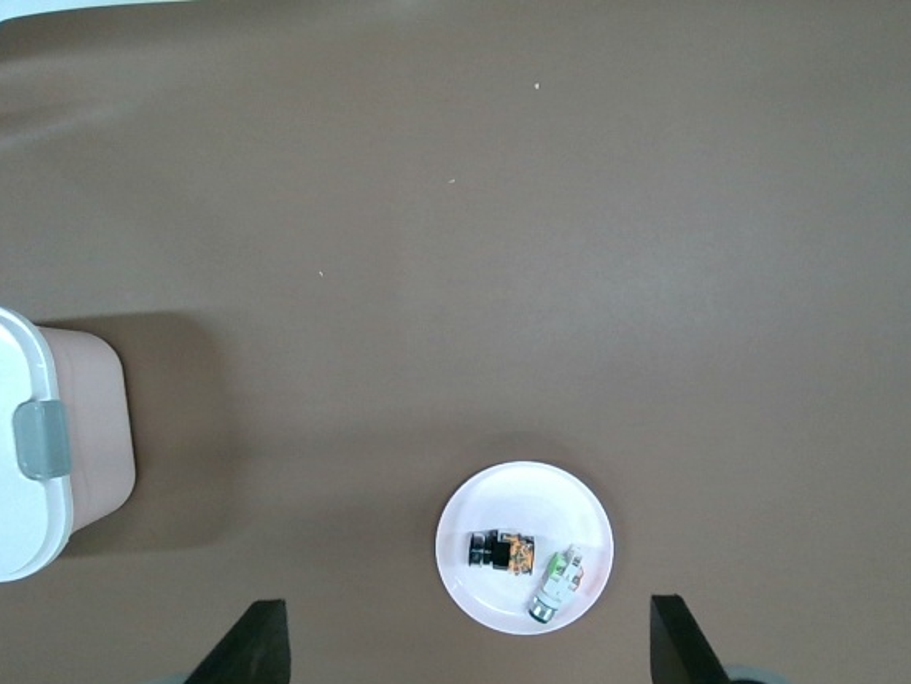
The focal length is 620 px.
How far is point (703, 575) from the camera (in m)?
0.66
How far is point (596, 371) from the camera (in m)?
0.65
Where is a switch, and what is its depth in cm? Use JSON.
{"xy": [503, 551], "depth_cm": 63.3}
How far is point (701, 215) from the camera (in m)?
0.63
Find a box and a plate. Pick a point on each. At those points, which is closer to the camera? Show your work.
Box: at (29, 479), depth ≈ 51.0 cm
Plate: at (492, 597), depth ≈ 65.7 cm
Comparison: 51.0 < 65.7
Closer: box
